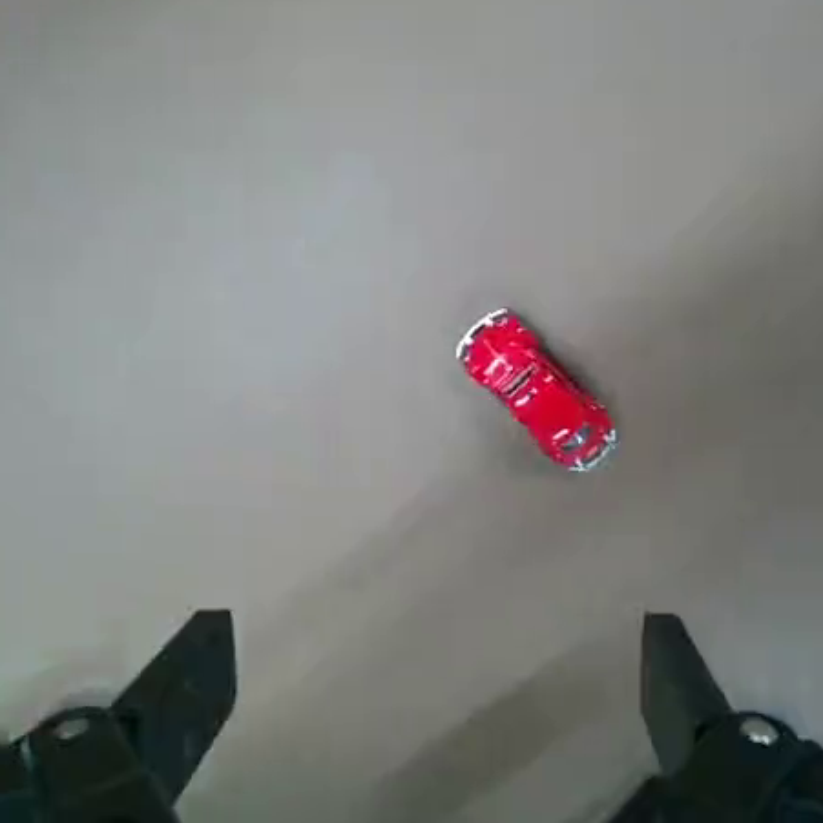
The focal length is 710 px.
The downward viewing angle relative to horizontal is 75 deg.
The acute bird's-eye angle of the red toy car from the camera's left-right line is 44 deg.
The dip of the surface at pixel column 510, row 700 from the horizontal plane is 0 deg.
